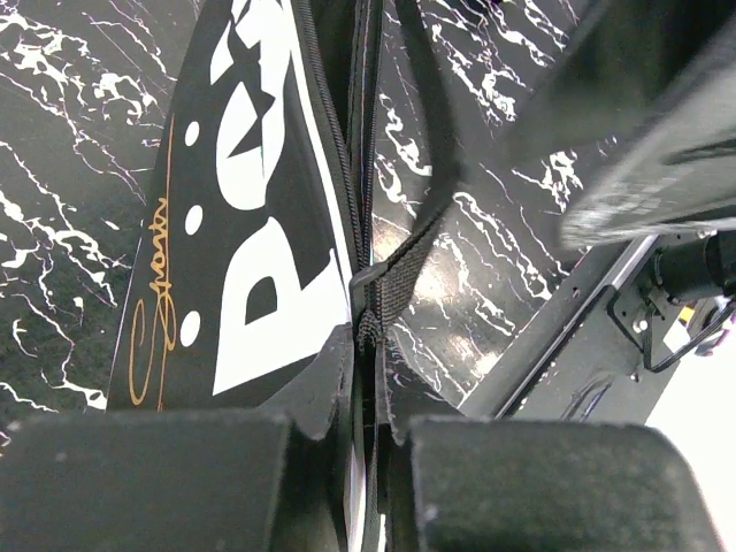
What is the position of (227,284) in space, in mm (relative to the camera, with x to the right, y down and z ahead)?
(-66, 2, 207)

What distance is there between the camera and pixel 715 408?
1.622 ft

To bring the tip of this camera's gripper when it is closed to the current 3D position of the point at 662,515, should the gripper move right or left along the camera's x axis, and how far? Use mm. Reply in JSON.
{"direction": "right", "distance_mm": 21}

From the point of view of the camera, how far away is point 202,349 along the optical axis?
21.2cm

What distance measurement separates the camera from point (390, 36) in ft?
1.480

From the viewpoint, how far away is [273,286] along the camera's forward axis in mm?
183

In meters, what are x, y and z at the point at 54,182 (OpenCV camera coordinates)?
(-0.227, -0.071, 0.319)

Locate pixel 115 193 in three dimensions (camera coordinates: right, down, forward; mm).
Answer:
(-189, -64, 331)

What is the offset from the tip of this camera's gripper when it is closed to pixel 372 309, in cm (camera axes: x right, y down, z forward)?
(0.3, -1.0, -0.6)

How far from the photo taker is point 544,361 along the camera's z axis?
437 mm

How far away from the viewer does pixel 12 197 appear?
308 millimetres

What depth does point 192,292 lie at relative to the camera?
227 millimetres

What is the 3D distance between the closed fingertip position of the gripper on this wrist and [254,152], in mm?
109

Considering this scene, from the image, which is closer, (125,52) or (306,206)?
(306,206)

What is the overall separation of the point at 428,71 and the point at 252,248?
1.140 feet

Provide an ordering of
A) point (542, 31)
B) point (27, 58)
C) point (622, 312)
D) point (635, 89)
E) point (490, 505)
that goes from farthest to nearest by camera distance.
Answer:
point (542, 31) > point (622, 312) > point (27, 58) > point (635, 89) > point (490, 505)

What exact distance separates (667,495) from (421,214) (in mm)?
397

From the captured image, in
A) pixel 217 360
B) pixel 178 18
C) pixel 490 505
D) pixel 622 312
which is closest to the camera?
pixel 490 505

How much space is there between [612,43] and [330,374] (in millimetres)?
145

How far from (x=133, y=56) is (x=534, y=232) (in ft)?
1.301

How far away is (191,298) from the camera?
227 millimetres

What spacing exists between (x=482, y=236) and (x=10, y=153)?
38.7 cm

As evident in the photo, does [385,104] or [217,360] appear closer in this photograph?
[217,360]

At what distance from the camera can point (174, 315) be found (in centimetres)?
23.8

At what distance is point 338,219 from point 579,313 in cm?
39.1

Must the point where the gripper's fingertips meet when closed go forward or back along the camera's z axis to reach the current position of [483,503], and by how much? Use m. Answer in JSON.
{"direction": "back", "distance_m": 0.113}

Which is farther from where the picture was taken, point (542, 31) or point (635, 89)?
point (542, 31)
